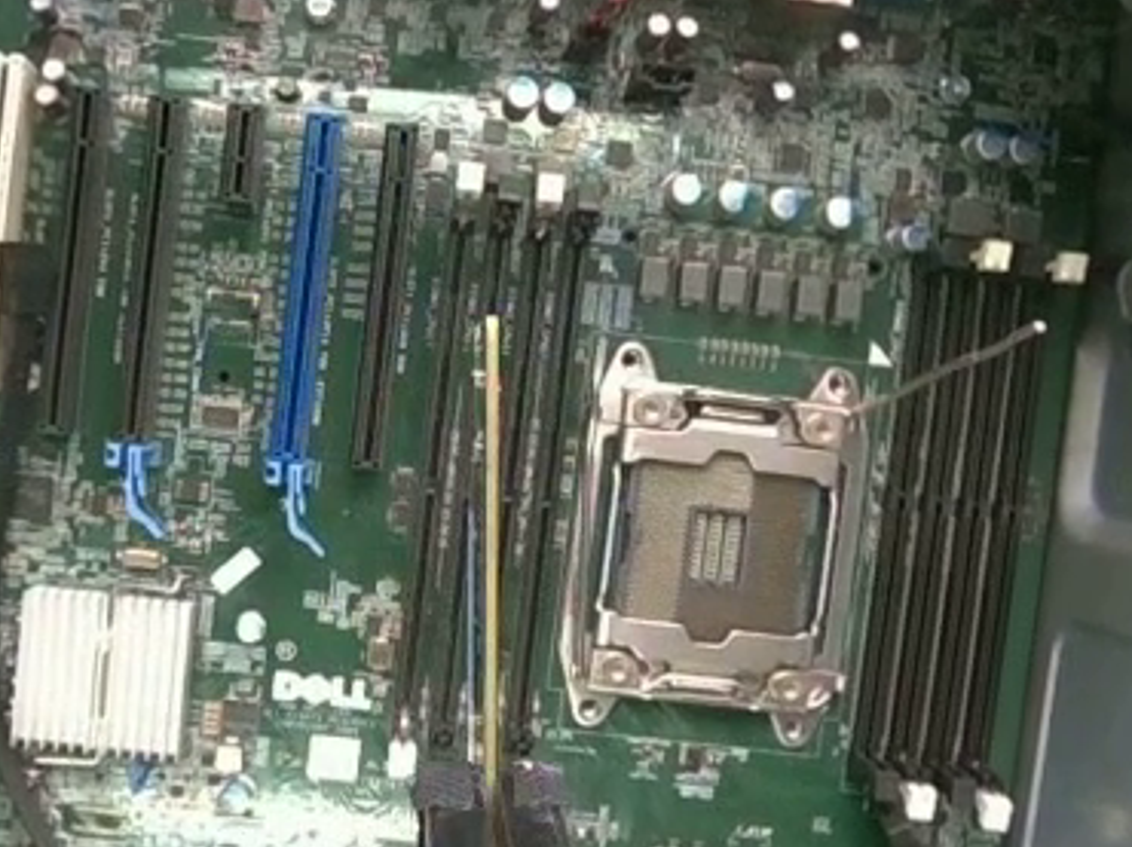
Q: The finned silver heatsink at pixel x=102, y=655 less wide than 7.8cm?
Options: Yes | No
A: Yes
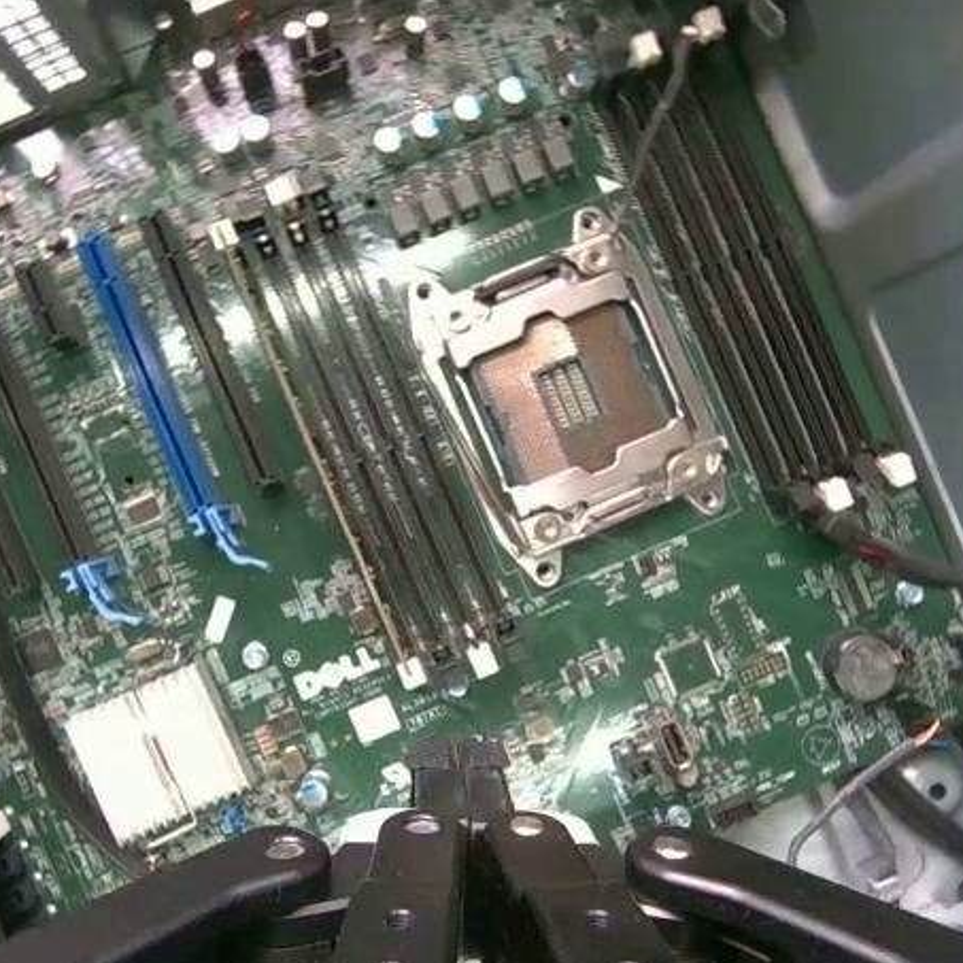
Q: The heatsink at pixel x=158, y=751 less wide than 5.9cm?
Options: Yes | No
A: Yes
